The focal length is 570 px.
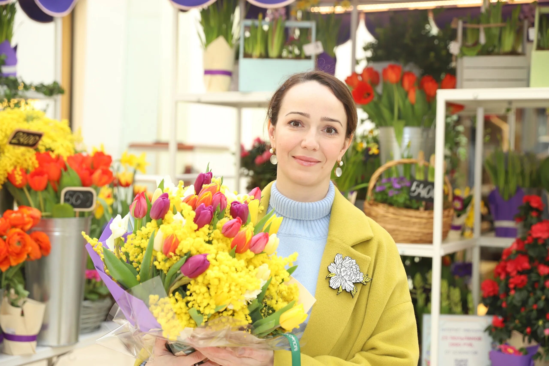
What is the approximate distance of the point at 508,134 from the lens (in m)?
3.48

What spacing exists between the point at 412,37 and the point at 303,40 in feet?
1.85

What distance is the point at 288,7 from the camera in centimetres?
310

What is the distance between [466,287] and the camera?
276 centimetres

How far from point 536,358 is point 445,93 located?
3.60 ft

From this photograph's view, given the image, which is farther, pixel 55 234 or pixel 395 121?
pixel 395 121

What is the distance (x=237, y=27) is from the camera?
2.75 m

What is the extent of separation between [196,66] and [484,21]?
5079 mm

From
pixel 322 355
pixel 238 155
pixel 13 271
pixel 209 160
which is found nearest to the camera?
pixel 322 355

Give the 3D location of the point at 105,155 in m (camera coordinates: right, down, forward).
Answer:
(-0.64, -0.10, 2.16)

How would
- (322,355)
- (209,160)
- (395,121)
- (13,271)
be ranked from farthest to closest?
(209,160), (395,121), (13,271), (322,355)

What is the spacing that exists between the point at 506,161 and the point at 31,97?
2.21 m

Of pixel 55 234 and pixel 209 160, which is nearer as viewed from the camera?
pixel 55 234

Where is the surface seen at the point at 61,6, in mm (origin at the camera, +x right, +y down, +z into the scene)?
(-995, -825, 2650)

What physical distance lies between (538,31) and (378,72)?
68cm

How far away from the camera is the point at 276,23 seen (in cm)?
255

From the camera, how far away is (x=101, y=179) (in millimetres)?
2096

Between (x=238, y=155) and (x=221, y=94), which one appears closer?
(x=221, y=94)

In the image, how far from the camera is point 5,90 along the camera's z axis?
2441 millimetres

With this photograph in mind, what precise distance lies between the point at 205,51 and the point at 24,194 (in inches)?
42.4

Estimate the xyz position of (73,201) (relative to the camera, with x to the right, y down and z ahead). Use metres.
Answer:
(-0.72, 0.07, 2.04)

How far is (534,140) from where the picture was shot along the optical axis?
3.86 m

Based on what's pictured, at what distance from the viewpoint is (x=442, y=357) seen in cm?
234
